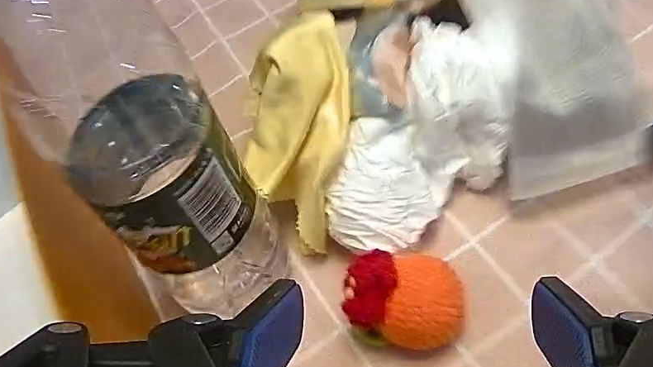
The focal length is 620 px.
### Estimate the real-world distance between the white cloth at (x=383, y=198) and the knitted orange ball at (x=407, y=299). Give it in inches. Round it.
~2 inches

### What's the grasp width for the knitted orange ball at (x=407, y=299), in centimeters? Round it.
~5 centimeters

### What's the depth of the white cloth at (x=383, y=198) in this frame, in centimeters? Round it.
~29 centimeters

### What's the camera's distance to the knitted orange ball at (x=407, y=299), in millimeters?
~252 millimeters

